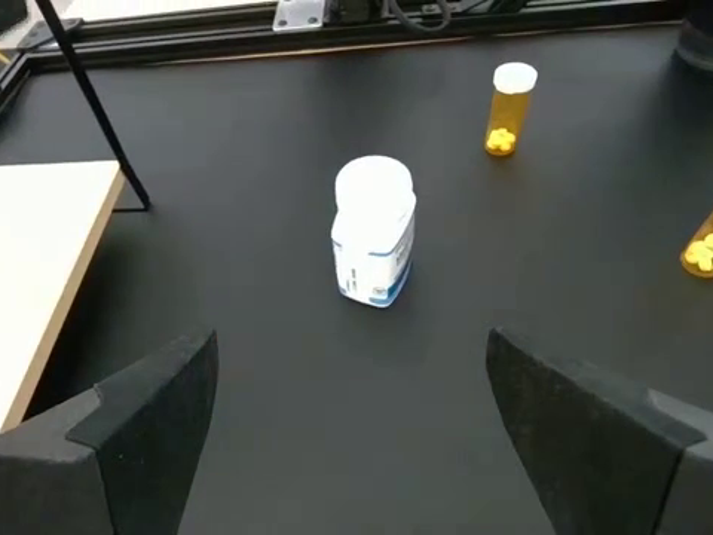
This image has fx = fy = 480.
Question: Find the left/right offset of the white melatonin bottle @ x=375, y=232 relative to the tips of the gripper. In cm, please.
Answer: Right 2.6 centimetres

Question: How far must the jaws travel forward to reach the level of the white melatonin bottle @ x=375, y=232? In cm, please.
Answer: Approximately 14.9 centimetres

